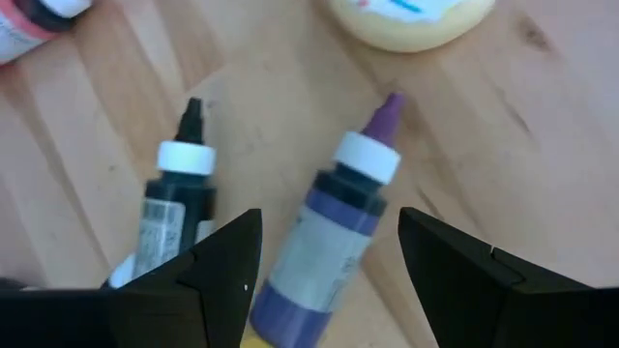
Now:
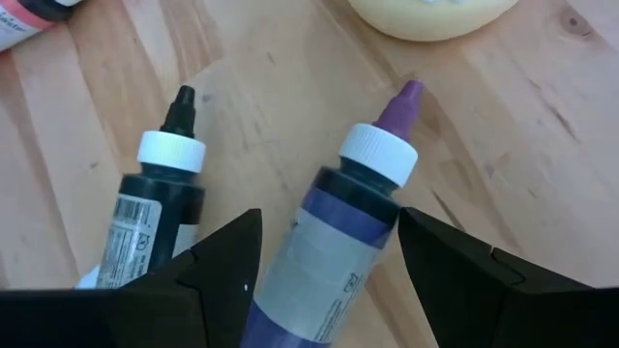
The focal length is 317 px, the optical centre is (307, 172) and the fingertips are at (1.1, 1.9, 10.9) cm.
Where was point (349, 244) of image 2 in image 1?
[345, 235]
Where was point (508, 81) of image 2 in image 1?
[476, 87]
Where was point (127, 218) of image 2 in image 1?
[155, 219]
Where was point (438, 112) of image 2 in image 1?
[418, 116]
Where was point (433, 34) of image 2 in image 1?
[410, 47]
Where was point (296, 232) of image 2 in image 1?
[301, 226]
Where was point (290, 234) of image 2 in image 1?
[296, 227]
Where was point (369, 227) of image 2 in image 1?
[362, 220]
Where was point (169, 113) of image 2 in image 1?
[181, 124]
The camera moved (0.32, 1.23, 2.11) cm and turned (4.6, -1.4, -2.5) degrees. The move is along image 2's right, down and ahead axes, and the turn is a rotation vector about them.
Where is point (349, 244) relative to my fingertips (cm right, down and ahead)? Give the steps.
Match in image 1: (345, 235)
Lens distortion: small
Without the rotation = (345, 235) rotated by (-4.6, 1.4, 2.5) degrees = (350, 264)
Parallax in y = 264 - 244 = 20 px
Pixels from centre = 264 - 172 = 92 px
Depth = (focal length * move down - pixels from centre * move ahead) / parallax = (317 * 1.23 - 92 * 2.11) / 20 = (389.91 - 194.12) / 20 = 195.79 / 20 = 9.8 cm
Right of the camera = (x - centre x) * depth / focal length = (349 - 307) * 9.8 / 317 = 1.3 cm
Down from the camera = (y - centre y) * depth / focal length = (244 - 172) * 9.8 / 317 = 2.2 cm
From the fingertips = (right, down, depth) - fingertips = (1.3, 2.2, 9.8) - (1.1, 1.9, 10.9) = (0.2, 0.3, -1.1) cm
Is that point where the fingertips would close? yes
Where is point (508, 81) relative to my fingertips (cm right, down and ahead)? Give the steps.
Match in image 1: (476, 87)
Lens distortion: small
Without the rotation = (476, 87) rotated by (-4.6, 1.4, 2.5) degrees = (486, 120)
Parallax in y = 120 - 81 = 39 px
Pixels from centre = 120 - 172 = -52 px
Depth = (focal length * move down - pixels from centre * move ahead) / parallax = (317 * 1.23 - (-52) * 2.11) / 39 = (389.91 - (-109.72)) / 39 = 499.63 / 39 = 12.8 cm
Right of the camera = (x - centre x) * depth / focal length = (508 - 307) * 12.8 / 317 = 8.1 cm
Down from the camera = (y - centre y) * depth / focal length = (81 - 172) * 12.8 / 317 = -3.7 cm
From the fingertips = (right, down, depth) - fingertips = (8.1, -3.7, 12.8) - (1.1, 1.9, 10.9) = (7.0, -5.6, 1.9) cm
Is that point where the fingertips would close? no
